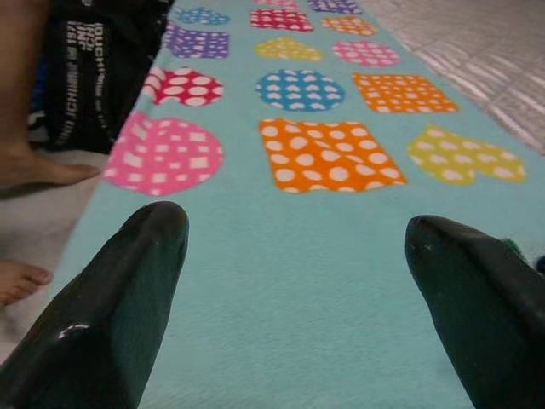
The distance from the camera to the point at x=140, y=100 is 429 millimetres.
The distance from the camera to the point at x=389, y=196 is 335 millimetres.
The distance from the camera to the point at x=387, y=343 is 220 millimetres.
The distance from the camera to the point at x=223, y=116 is 434 millimetres.
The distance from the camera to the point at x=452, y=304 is 77 millimetres.
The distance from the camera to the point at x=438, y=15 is 961 millimetres.
